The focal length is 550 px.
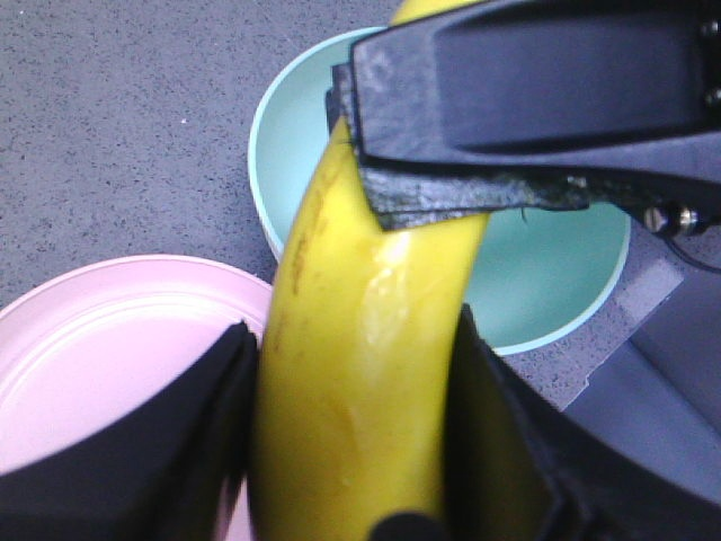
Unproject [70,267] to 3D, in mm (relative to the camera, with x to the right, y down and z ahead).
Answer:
(-166, 13, 318)

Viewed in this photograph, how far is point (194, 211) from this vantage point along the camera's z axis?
1.142ft

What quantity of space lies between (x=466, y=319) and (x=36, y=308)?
25.3cm

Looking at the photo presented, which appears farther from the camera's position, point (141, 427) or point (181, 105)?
point (181, 105)

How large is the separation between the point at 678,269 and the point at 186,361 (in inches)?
13.15

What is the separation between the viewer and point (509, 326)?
0.282 metres

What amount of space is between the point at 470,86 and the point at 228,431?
0.240ft

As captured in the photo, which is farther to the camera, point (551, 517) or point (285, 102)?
point (285, 102)

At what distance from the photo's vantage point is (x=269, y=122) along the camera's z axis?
0.280 meters

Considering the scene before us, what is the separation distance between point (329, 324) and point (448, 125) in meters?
0.042

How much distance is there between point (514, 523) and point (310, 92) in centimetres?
26.8

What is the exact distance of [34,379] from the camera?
28.1 centimetres

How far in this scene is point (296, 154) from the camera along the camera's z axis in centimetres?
31.8

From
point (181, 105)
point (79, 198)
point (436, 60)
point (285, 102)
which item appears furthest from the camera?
point (181, 105)

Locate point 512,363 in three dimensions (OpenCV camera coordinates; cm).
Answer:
(9.1, 7.1, 33.6)

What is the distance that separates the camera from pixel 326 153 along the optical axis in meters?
0.111

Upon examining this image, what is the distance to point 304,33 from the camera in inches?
17.31

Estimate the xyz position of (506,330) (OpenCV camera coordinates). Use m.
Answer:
(0.073, 0.043, 0.278)

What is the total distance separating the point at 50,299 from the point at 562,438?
0.281 m

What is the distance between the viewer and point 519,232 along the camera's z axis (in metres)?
0.336

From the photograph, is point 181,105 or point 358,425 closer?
point 358,425

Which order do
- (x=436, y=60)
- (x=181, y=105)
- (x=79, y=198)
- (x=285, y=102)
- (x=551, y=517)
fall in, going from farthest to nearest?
(x=181, y=105), (x=79, y=198), (x=285, y=102), (x=436, y=60), (x=551, y=517)

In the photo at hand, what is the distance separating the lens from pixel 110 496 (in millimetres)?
62
